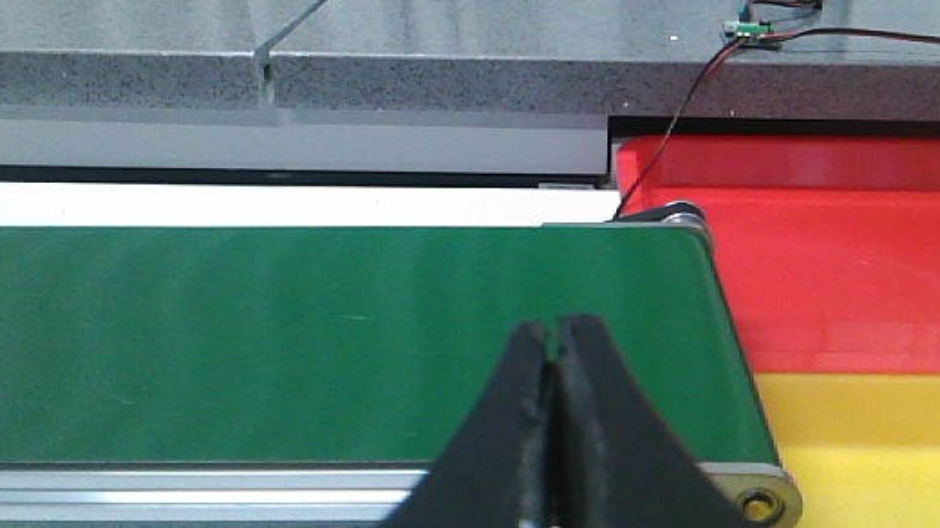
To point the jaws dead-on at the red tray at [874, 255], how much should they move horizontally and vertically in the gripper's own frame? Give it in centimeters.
In the tool frame, pointing the fingers straight at the red tray at [874, 255] calls for a shift of 18.1 centimeters to the right and 17.2 centimeters down.
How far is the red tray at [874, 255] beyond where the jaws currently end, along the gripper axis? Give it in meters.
The red tray at [874, 255] is 0.369 meters ahead.
